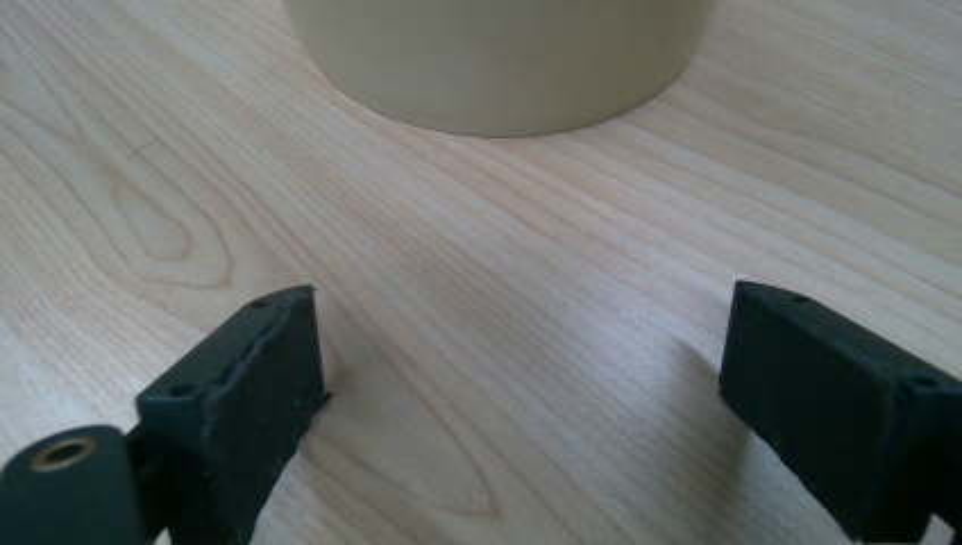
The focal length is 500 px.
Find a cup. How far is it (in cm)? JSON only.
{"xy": [468, 66], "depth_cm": 11.5}
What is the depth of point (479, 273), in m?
0.113
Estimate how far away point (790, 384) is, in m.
0.071
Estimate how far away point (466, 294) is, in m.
0.111
